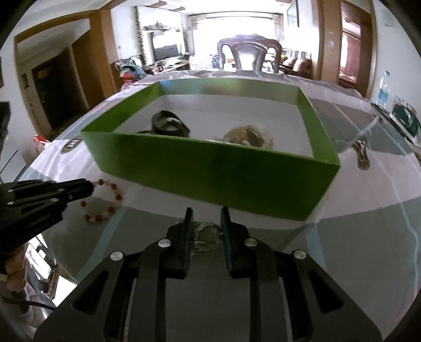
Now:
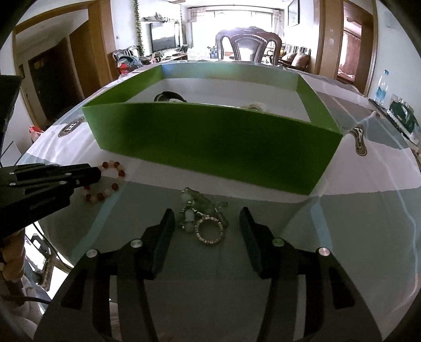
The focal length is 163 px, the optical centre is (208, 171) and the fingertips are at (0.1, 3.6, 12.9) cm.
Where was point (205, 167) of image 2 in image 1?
[202, 195]
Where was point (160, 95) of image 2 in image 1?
[158, 115]
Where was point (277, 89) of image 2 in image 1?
[277, 102]
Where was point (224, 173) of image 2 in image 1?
[221, 201]
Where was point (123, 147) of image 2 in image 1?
[123, 171]
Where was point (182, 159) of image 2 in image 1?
[179, 187]
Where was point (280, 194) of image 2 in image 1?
[277, 221]
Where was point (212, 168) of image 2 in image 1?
[209, 196]
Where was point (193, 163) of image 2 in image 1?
[190, 191]
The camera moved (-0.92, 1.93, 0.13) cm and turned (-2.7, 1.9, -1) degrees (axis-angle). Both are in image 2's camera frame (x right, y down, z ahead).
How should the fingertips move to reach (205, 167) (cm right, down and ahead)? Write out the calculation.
Same point in image 1: (202, 195)
Lens distortion: small
Corrected for the turn = (202, 195) rotated by (2.7, -1.9, 1) degrees = (196, 187)
Shift in y = 187 − 167 = 20 px
Pixels from centre = 187 − 171 = 16 px
Depth = (focal length × move down − pixels from centre × move ahead) / shift = (163 × 1.93 − 16 × 0.13) / 20 = (314.59 − 2.08) / 20 = 312.51 / 20 = 15.6 cm
Right of the camera = (x − centre x) × depth / focal length = (205 − 208) × 15.6 / 163 = -0.3 cm
Down from the camera = (y − centre y) × depth / focal length = (167 − 171) × 15.6 / 163 = -0.4 cm
Offset = (right, down, depth) − fingertips = (-0.3, -0.4, 15.6) − (0.1, 3.6, 12.9) = (-0.4, -4.0, 2.7) cm
Would closing now pinch that exact spot? no
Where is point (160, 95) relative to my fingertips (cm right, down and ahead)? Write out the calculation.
Same point in image 1: (158, 115)
Lens distortion: too large to triangulate
Estimated depth ≈ 24.1 cm
Right of the camera ≈ -8.0 cm
Down from the camera ≈ -12.5 cm
Offset = (right, down, depth) − fingertips = (-8.0, -12.5, 24.1) − (0.1, 3.6, 12.9) = (-8.1, -16.1, 11.2) cm
Would closing now pinch that exact spot? no
